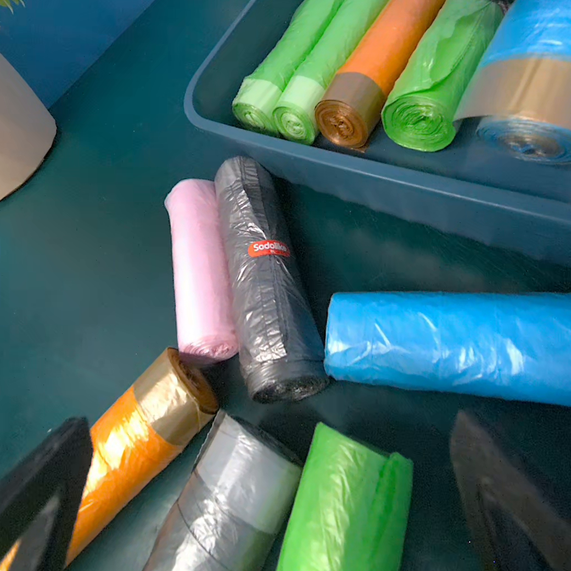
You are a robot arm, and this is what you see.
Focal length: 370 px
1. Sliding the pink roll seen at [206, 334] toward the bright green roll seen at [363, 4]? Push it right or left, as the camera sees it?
Right.
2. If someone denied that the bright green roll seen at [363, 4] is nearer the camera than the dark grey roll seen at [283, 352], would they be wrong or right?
Right.
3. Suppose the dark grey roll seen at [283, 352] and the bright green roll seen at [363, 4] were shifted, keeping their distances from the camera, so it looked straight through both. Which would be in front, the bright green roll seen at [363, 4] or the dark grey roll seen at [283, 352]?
The dark grey roll.
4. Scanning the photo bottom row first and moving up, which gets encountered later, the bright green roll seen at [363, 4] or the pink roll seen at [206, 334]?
The bright green roll.
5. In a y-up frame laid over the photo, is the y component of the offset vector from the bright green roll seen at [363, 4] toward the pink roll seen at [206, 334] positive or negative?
Negative.
